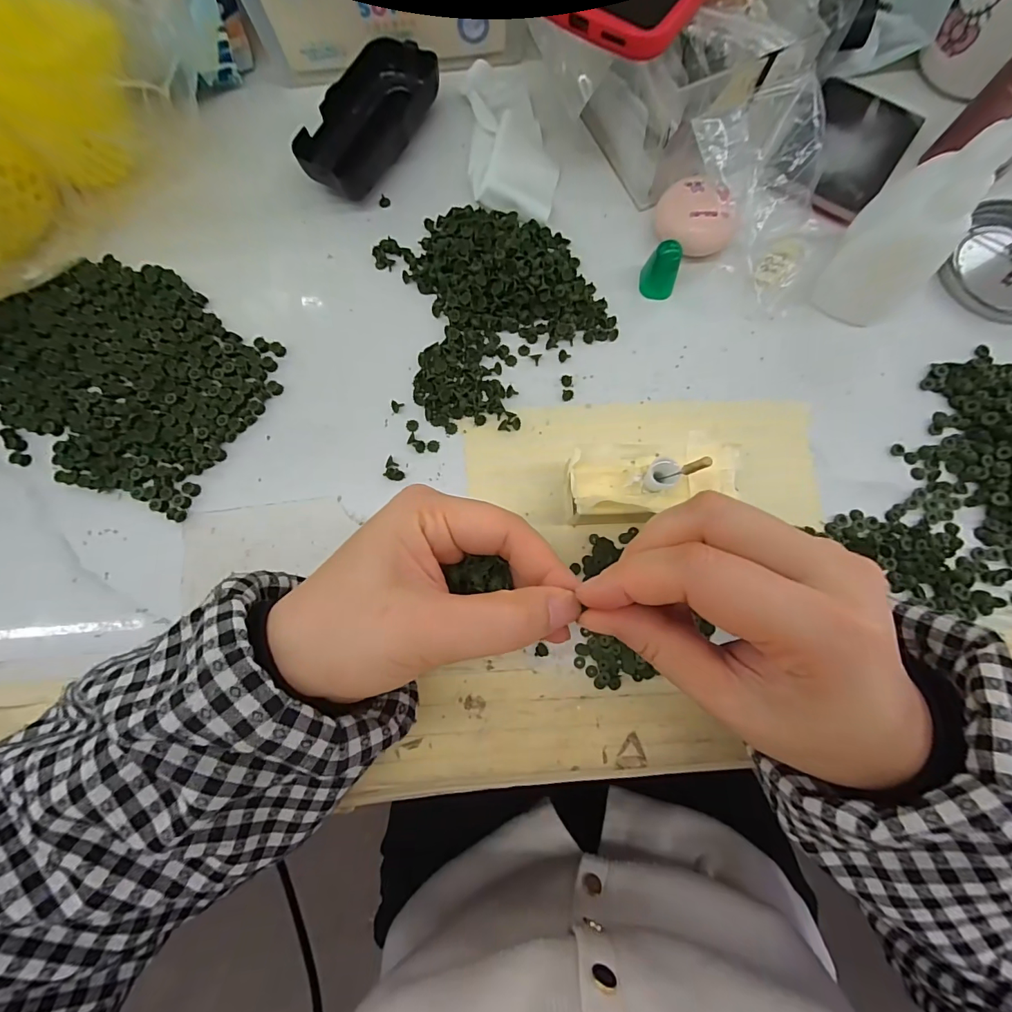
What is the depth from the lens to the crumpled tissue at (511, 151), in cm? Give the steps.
Edge pixels: (510, 71), (519, 215)
True size across the line of sight ≈ 9.5 cm
Size in pixels = sqrt((519 - 510)^2 + (215 - 71)^2) = 144 px
Focal length ≈ 440 px
Depth = focal length * true size / size in pixels = 440 * 9.5 / 144 = 29.0 cm
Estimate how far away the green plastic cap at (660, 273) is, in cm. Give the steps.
Edge pixels: (669, 239), (651, 300)
True size across the line of sight ≈ 3.7 cm
Size in pixels = sqrt((669 - 651)^2 + (300 - 239)^2) = 64 px
Depth = focal length * true size / size in pixels = 440 * 3.7 / 64 = 25.4 cm
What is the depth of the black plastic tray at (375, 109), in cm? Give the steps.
Edge pixels: (417, 46), (321, 184)
True size across the line of sight ≈ 11.0 cm
Size in pixels = sqrt((417 - 321)^2 + (184 - 46)^2) = 168 px
Depth = focal length * true size / size in pixels = 440 * 11.0 / 168 = 28.8 cm
